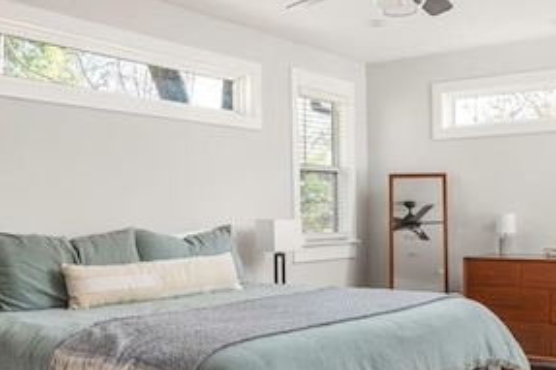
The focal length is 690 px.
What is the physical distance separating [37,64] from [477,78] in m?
3.64

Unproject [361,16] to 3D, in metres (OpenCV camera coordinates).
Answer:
(0.64, -1.25, 5.22)

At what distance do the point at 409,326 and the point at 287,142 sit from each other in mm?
3127

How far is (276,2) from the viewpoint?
16.1 feet

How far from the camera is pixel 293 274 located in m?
5.86

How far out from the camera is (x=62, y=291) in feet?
12.5

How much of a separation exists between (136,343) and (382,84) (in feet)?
15.5

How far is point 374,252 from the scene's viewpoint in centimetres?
672

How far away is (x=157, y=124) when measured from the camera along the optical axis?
4.97 metres

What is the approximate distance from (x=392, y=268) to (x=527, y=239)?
1.29 meters

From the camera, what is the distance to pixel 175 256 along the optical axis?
4.42 metres

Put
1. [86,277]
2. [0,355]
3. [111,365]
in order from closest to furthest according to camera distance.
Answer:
[111,365] → [0,355] → [86,277]

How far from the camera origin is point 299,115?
610 cm

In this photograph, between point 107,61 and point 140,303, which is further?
point 107,61

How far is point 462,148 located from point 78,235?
3.47 meters

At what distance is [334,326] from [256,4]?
2.85 m

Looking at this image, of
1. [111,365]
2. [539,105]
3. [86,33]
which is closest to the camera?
[111,365]

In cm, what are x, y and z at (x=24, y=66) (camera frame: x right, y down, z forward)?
(-145, -67, 434)

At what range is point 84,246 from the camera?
4.08 m

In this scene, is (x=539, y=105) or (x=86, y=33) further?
(x=539, y=105)

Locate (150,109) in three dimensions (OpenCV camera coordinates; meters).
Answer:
(-0.84, -0.50, 4.91)

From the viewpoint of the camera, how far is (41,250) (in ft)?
12.6

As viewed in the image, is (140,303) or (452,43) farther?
(452,43)
